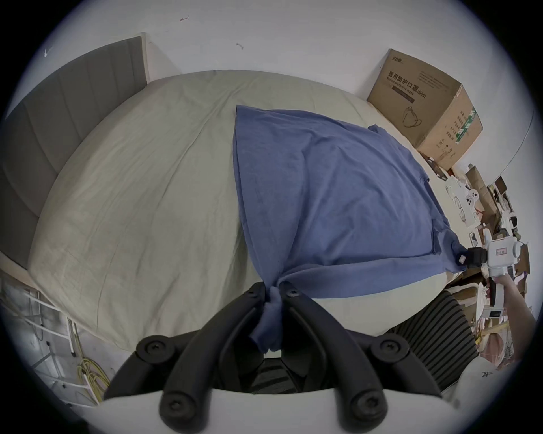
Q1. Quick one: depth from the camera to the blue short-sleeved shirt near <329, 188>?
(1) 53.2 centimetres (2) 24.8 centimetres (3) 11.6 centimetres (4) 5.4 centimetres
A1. 2

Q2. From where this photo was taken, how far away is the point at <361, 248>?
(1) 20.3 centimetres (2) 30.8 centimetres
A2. 1

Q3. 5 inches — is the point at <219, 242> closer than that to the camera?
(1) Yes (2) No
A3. 2

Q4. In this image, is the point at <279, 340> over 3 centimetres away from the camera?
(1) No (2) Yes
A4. 2

